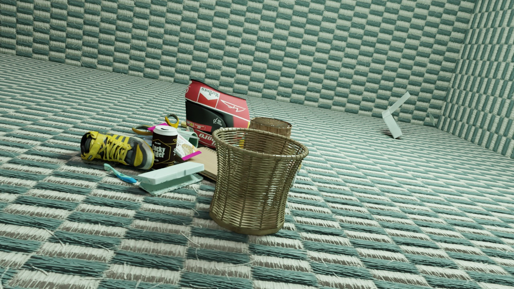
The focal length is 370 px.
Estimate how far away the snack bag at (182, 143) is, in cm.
116.6
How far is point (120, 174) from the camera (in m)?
0.99
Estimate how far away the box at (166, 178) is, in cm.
101.0
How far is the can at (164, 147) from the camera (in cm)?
109.1
